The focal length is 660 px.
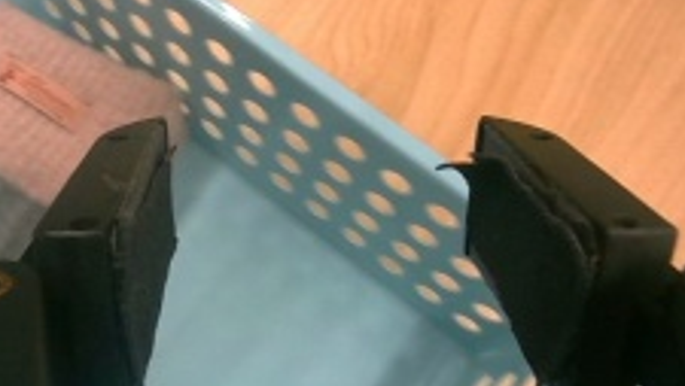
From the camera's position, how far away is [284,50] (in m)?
0.170

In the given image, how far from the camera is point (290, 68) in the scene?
16.9 centimetres

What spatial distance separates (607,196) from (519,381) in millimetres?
117

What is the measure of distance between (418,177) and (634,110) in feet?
0.517

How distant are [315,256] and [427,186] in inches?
3.02

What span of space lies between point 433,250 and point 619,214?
0.375 feet

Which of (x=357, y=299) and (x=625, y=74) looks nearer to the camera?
(x=357, y=299)

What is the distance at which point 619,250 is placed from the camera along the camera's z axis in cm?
7.8

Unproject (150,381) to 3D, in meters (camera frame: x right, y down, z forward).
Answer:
(-0.063, 0.062, 0.213)

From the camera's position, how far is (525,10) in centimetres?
29.5

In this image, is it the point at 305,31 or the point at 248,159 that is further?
the point at 305,31

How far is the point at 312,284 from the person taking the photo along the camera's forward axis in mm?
233

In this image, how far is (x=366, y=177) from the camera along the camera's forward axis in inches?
7.29

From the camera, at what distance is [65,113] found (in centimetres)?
19.9

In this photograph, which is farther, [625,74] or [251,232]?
[625,74]

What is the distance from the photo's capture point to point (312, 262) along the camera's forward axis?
235mm

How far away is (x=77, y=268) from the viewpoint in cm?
7.3

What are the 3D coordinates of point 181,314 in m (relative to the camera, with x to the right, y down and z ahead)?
(-0.055, 0.041, 0.222)

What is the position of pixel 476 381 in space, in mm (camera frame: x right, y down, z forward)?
(41, 59, 214)

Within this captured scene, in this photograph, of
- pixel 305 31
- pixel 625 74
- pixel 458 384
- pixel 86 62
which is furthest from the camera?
pixel 625 74

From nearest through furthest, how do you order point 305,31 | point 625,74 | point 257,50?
point 257,50 → point 305,31 → point 625,74

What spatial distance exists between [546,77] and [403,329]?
126 millimetres

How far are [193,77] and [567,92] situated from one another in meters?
0.161
